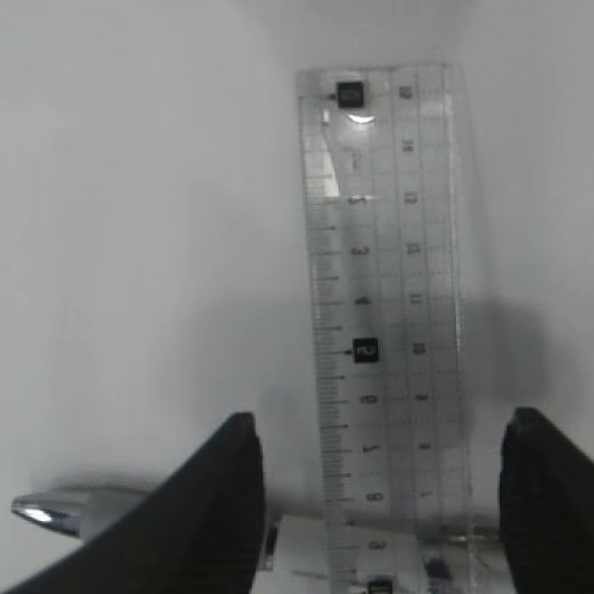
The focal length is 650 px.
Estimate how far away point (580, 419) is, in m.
0.138
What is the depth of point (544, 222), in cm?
13.0
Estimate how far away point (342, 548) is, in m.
0.134
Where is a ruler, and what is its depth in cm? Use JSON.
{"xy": [374, 125], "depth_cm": 12.7}
